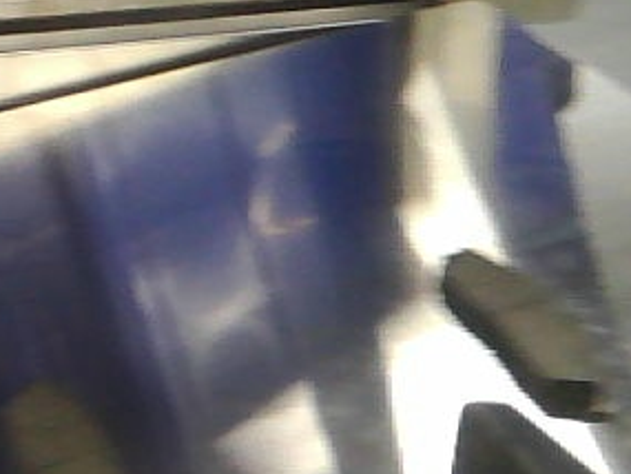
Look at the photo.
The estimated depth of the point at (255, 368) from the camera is 498 mm.
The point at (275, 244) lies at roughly 575 mm from the camera.
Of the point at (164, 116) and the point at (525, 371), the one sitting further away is the point at (164, 116).
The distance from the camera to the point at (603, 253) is 576 mm.
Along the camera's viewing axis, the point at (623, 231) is 593 mm out.
